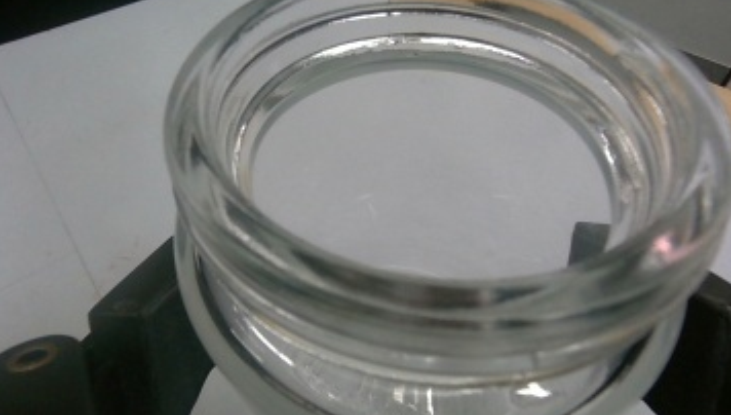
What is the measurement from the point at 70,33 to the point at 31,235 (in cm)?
21.2

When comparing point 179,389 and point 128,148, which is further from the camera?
point 128,148

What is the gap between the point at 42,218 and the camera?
228mm

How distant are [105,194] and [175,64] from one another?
4.98 inches

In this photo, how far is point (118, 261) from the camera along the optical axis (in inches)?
8.21

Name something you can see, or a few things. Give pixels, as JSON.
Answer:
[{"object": "jar", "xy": [444, 229]}]

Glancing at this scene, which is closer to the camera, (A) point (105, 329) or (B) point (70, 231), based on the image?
(A) point (105, 329)

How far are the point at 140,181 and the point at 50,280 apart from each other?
0.067m

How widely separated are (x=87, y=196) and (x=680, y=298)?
0.855 feet

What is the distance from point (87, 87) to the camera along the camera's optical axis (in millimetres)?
306

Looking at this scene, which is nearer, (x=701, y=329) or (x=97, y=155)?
(x=701, y=329)

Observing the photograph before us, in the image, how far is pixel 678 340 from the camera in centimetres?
7.2

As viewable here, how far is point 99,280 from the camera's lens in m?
0.202

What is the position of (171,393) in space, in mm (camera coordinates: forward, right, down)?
(70, -31, 30)

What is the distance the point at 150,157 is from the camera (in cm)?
25.6

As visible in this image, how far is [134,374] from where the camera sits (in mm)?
65

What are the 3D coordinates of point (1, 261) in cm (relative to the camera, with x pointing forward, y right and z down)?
(21.0, -17.4, 2.6)

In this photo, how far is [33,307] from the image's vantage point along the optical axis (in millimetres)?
194
